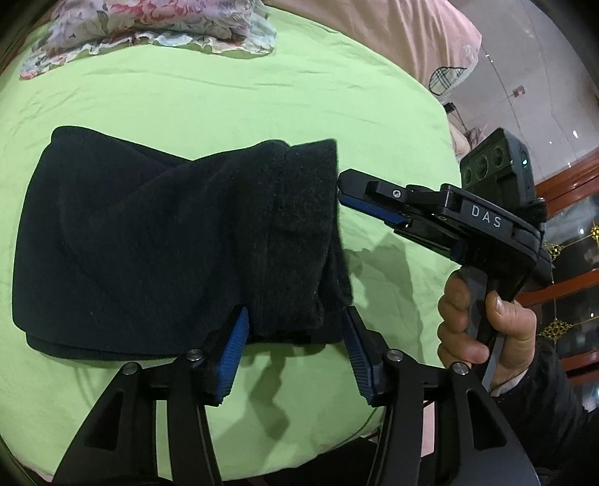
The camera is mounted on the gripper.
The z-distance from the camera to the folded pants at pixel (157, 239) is 153 mm.
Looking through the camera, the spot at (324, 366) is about 196 mm away.
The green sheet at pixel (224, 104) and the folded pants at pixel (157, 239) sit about 177 mm from each other.
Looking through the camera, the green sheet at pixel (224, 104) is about 221 mm away.
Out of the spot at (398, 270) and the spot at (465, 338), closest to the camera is the spot at (465, 338).
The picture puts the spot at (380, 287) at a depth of 248 mm.
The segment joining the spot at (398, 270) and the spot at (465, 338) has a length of 148 mm.
